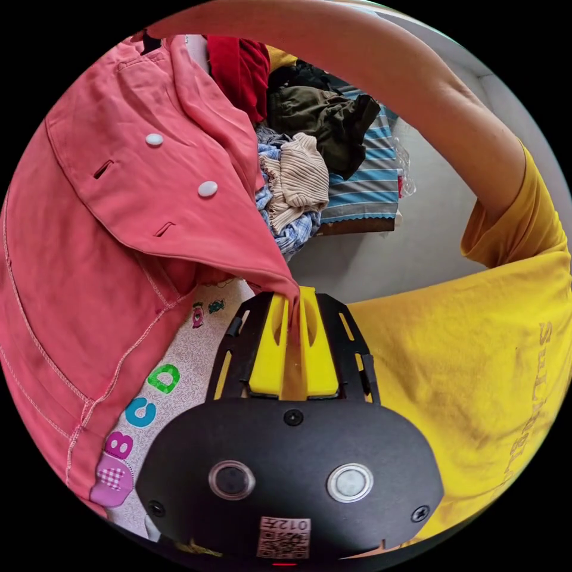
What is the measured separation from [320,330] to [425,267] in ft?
7.001

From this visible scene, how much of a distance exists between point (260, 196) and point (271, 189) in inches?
2.10

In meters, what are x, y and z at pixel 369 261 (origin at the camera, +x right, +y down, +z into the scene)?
(0.885, -0.307, 1.649)

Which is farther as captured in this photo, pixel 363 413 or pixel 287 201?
pixel 287 201

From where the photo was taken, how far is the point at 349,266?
5.656 ft

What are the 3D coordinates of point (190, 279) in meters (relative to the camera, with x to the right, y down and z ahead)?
(-0.129, -0.014, 0.201)

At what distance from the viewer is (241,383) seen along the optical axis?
62 mm

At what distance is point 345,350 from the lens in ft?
0.250

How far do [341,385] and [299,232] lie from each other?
0.472 m

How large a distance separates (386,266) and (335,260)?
0.583 meters

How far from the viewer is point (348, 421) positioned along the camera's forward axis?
44 millimetres

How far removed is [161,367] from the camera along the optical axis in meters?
0.158

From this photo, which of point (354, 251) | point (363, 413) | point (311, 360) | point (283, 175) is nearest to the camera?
point (363, 413)

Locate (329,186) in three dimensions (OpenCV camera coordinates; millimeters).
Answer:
(249, -616, 859)

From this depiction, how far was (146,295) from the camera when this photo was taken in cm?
15.0

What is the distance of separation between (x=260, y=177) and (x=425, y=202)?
172.8 centimetres

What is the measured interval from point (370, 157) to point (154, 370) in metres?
1.189

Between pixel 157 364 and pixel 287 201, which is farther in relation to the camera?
pixel 287 201

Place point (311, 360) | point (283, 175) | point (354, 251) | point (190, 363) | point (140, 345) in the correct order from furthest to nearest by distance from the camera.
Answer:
point (354, 251) > point (283, 175) > point (190, 363) > point (140, 345) > point (311, 360)

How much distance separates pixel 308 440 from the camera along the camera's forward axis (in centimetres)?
4.0

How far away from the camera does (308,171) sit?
0.424m

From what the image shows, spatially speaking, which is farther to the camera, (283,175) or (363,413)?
(283,175)

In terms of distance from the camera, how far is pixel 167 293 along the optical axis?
17.6 cm
